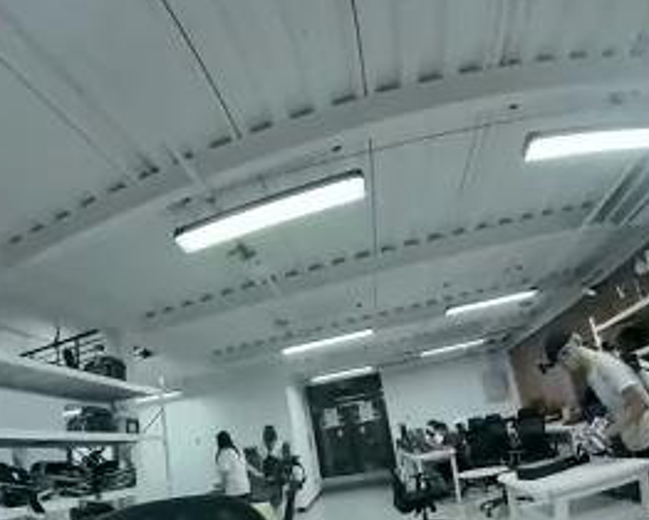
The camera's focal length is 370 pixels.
Prompt: Give me the range from the camera to the surface at (449, 80). Use a full sentence.
Response: The estimated depth of the surface at (449, 80) from the camera is 2.23 metres.

Prompt: If you measured straight from the surface at (392, 139) to the surface at (268, 132) with a ruler, what would you get? Use a full sentence.
Response: A straight line from the surface at (392, 139) to the surface at (268, 132) would be 0.85 metres long.

Prompt: Compute the depth of the surface at (343, 298) in camera coordinates. Use a full sentence.
Response: The image puts the surface at (343, 298) at a depth of 4.91 metres.

Prompt: I need the actual distance from the surface at (139, 179) to the surface at (60, 201), not the on-screen one. Use a full sentence.
Response: The Euclidean distance from the surface at (139, 179) to the surface at (60, 201) measures 0.59 metres.

